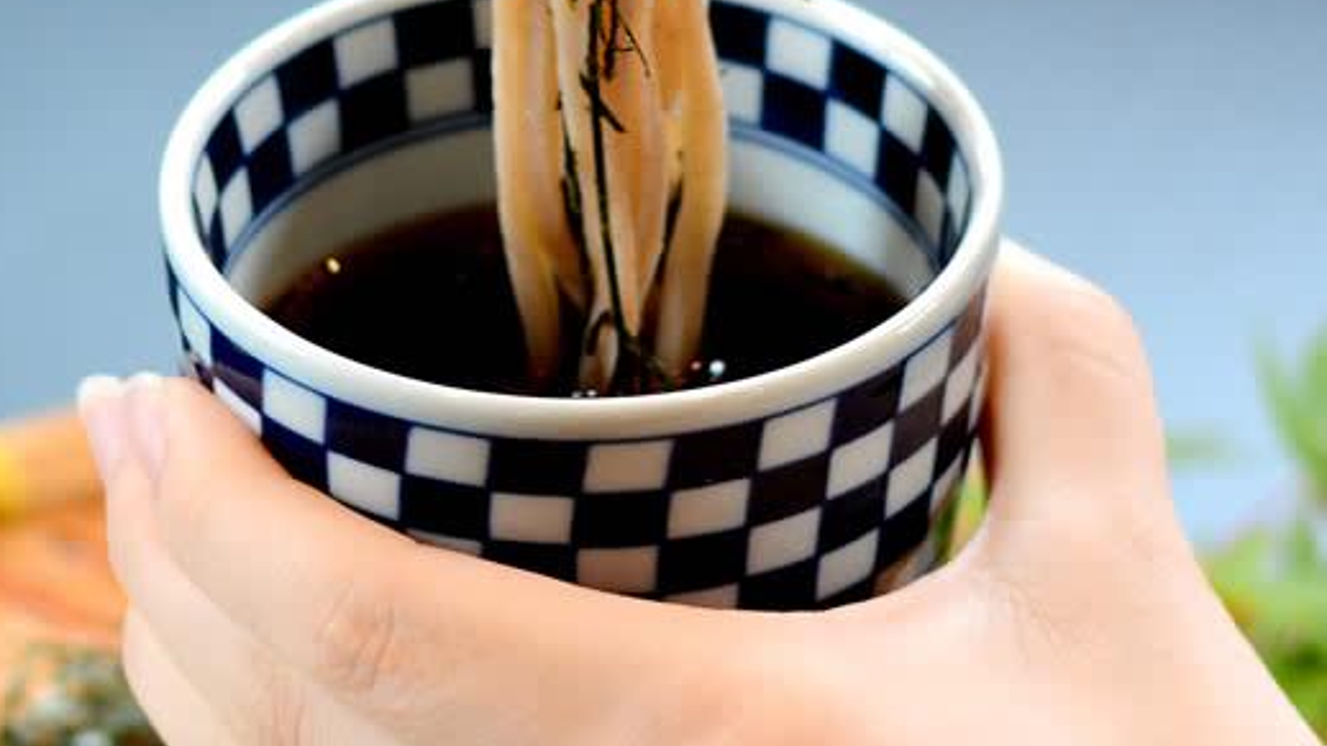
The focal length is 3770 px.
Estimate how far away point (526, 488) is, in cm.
37.0
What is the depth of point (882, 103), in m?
0.413
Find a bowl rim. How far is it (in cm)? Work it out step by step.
Location: (541, 406)
Edges: (165, 237), (995, 237)
Apparent size = 995 - 165 = 830 px
True size ≈ 8.3 cm
Distance = focal length × true size / apparent size = 3770 × 8.3 / 830 = 37.7 cm
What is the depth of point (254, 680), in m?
0.388
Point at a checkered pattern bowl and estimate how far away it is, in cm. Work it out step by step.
Location: (644, 457)
Edges: (160, 196), (982, 380)
Apparent size = √((982 - 160)² + (380 - 196)²) = 842 px
True size ≈ 8.7 cm
Distance = focal length × true size / apparent size = 3770 × 8.7 / 842 = 39.0 cm
